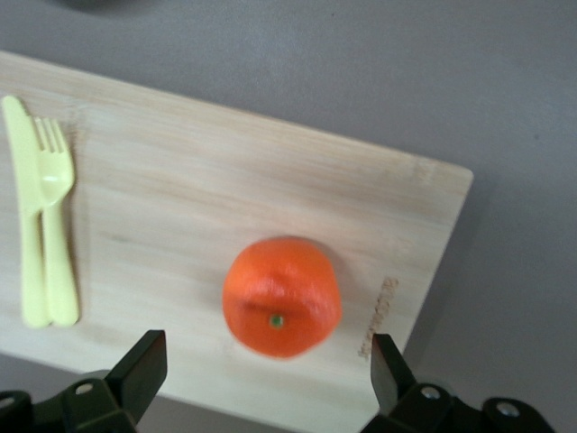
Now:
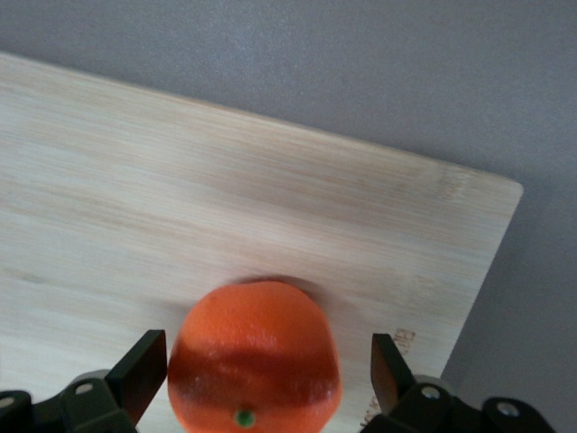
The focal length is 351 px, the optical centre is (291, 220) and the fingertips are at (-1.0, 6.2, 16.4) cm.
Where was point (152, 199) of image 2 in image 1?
[210, 181]
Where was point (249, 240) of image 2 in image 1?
[278, 210]
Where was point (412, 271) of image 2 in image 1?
[395, 234]
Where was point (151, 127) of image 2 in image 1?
[212, 130]
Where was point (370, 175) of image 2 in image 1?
[364, 164]
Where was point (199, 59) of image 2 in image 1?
[245, 81]
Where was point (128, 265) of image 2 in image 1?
[190, 229]
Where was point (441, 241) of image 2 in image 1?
[415, 212]
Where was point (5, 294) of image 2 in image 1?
[99, 250]
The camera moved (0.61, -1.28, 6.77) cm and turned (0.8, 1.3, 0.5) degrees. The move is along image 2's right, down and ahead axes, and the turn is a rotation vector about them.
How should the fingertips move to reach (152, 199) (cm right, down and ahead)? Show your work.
Same point in image 1: (210, 181)
Lens distortion: small
With the camera's turn undone = (210, 181) rotated by (-0.8, -1.3, -0.5) degrees = (201, 186)
Disparity in x = 201 - 152 = 49 px
Pixels from centre = 201 - 291 = -90 px
Depth = (focal length * move right - pixels from centre * move ahead) / disparity = (351 * 0.61 - (-90) * 6.77) / 49 = (214.11 - (-609.3)) / 49 = 823.41 / 49 = 16.8 cm
Right of the camera = (x - centre x) * depth / focal length = (152 - 291) * 16.8 / 351 = -6.7 cm
Down from the camera = (y - centre y) * depth / focal length = (199 - 220) * 16.8 / 351 = -1.0 cm
From the fingertips = (right, down, depth) - fingertips = (-6.7, -1.0, 16.8) - (-1.0, 6.2, 16.4) = (-5.7, -7.2, 0.4) cm
Would closing now pinch that exact spot? no
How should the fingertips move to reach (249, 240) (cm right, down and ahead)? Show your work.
Same point in image 1: (278, 210)
Lens distortion: small
With the camera's turn undone = (278, 210) rotated by (-0.8, -1.3, -0.5) degrees = (270, 215)
Disparity in y = 215 - 240 = -25 px
Pixels from centre = 215 - 220 = -5 px
Depth = (focal length * move down - pixels from centre * move ahead) / disparity = (351 * (-1.28) - (-5) * 6.77) / (-25) = (-449.28 - (-33.85)) / (-25) = -415.43 / (-25) = 16.6 cm
Right of the camera = (x - centre x) * depth / focal length = (249 - 291) * 16.6 / 351 = -2.0 cm
Down from the camera = (y - centre y) * depth / focal length = (240 - 220) * 16.6 / 351 = 0.9 cm
From the fingertips = (right, down, depth) - fingertips = (-2.0, 0.9, 16.6) - (-1.0, 6.2, 16.4) = (-1.0, -5.3, 0.2) cm
Would closing now pinch that exact spot? no
